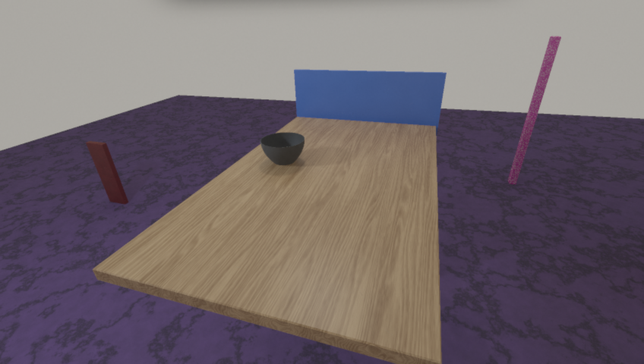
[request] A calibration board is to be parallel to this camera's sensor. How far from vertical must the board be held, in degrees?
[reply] 28°
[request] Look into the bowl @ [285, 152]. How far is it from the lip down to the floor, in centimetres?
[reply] 6.7cm
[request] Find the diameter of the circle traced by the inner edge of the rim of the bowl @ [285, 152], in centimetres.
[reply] 13.5cm
